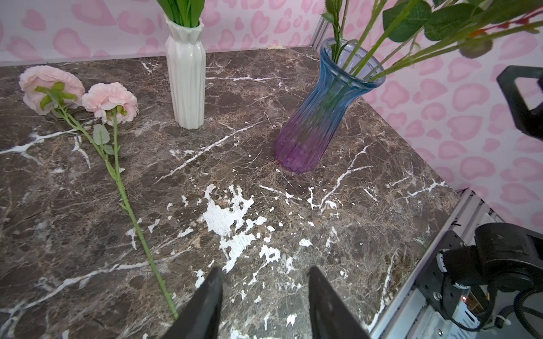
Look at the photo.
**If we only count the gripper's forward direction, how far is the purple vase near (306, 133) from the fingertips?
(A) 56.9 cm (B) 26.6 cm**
B

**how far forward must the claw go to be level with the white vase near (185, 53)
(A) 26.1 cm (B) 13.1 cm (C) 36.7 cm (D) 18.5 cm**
A

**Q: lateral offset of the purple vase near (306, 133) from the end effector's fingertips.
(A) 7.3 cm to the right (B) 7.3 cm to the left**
A

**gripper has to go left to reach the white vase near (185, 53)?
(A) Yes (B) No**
A

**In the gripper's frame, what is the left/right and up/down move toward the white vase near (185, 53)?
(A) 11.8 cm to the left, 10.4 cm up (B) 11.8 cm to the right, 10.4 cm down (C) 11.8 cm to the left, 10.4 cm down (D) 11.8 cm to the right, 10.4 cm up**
A

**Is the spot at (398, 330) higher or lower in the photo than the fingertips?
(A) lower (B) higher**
A

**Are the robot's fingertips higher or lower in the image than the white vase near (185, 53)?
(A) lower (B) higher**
A

